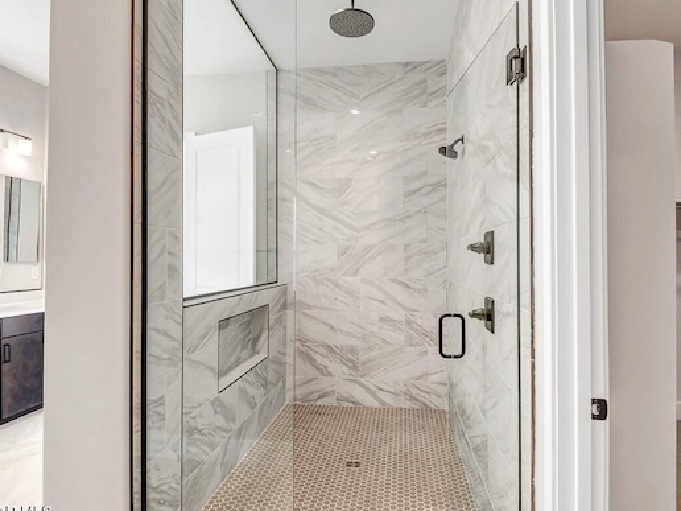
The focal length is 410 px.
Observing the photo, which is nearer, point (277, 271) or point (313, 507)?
point (313, 507)

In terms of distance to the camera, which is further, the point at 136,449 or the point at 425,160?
the point at 425,160

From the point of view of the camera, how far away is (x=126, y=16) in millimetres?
1155

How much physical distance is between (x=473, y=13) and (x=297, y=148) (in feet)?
5.08

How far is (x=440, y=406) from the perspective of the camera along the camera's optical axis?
2932mm

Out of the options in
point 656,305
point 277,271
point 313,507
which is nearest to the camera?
point 656,305

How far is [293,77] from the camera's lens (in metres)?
2.16

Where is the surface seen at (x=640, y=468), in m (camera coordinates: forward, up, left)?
(0.93, -0.49, -0.69)

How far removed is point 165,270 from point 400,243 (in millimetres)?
2016

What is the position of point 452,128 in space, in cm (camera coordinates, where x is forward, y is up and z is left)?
(247, 77, -68)

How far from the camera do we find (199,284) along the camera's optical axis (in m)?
1.46

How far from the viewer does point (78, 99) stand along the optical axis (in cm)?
116

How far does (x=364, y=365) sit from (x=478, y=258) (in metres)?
1.68

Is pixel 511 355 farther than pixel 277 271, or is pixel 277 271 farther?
pixel 277 271

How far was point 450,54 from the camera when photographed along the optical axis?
2.74 m

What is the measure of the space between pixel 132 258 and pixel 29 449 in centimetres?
196

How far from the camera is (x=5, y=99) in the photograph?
3.11 m

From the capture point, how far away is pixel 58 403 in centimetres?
116

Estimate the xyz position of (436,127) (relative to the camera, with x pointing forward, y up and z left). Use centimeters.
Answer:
(295, 92, -69)

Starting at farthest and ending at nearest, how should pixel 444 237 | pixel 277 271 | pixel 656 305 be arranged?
pixel 444 237, pixel 277 271, pixel 656 305

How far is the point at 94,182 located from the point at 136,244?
0.67 feet

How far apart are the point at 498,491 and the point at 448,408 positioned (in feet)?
5.26

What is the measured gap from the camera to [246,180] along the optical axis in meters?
2.02
